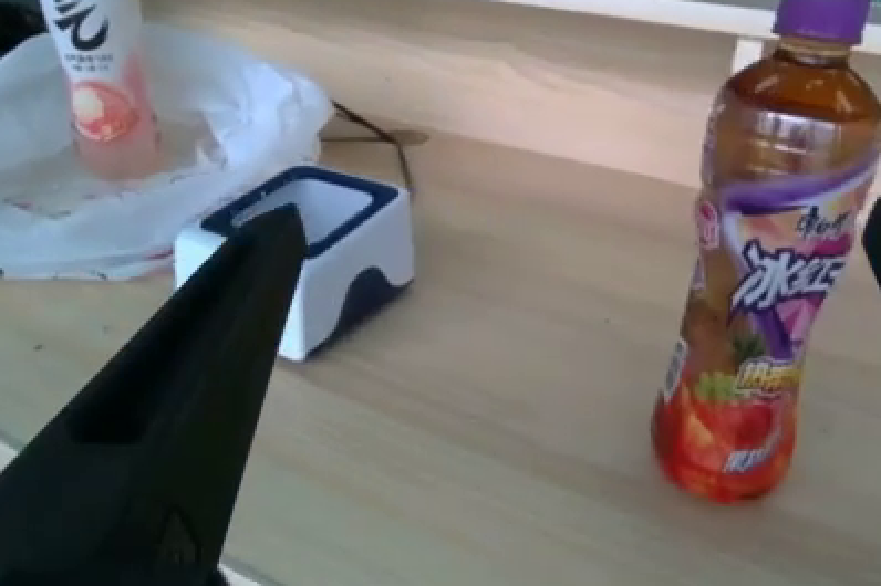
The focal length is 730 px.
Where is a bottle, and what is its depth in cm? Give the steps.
Location: (789, 173)
Edges: (696, 219), (845, 262)
Size in the image = sqrt((845 - 696)^2 + (262 - 219)^2) = 155 px
True size ≈ 5.6 cm
Depth = focal length * true size / size in the image = 730 * 5.6 / 155 = 26.4 cm
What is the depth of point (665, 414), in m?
0.332
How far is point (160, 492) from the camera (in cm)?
7.2
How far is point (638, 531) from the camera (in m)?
0.310
